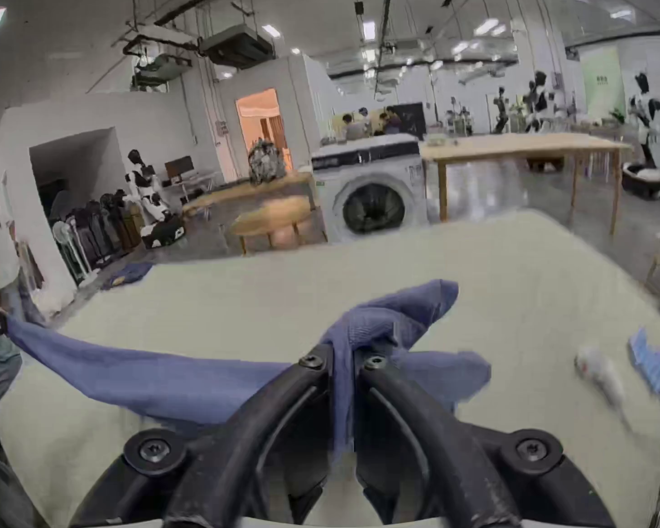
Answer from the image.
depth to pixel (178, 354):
62 centimetres
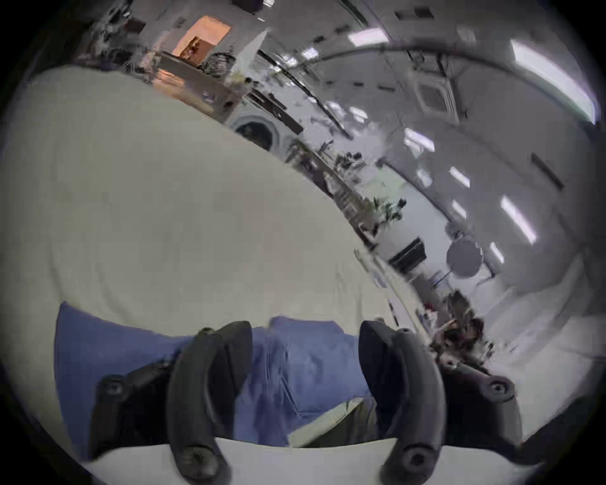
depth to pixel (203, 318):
17 centimetres
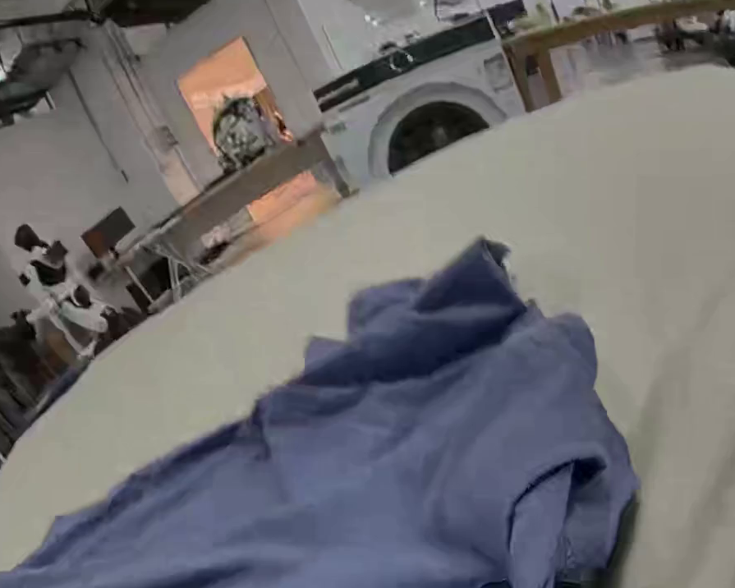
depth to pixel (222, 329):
70 centimetres
